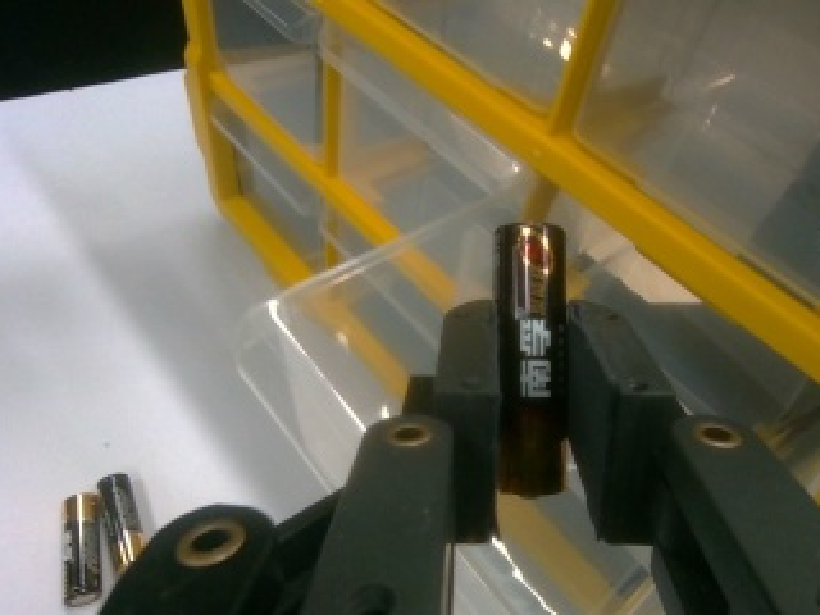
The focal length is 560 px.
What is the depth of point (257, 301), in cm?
37.6
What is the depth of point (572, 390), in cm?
9.7
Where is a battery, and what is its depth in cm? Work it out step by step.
Position in the image: (529, 244)
Edge pixels: (530, 224), (530, 495)
Apparent size = 495 − 224 = 271 px
Real size ≈ 5.0 cm
Distance from the camera = focal length × real size / apparent size = 560 × 5.0 / 271 = 10.3 cm
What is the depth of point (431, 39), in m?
0.201
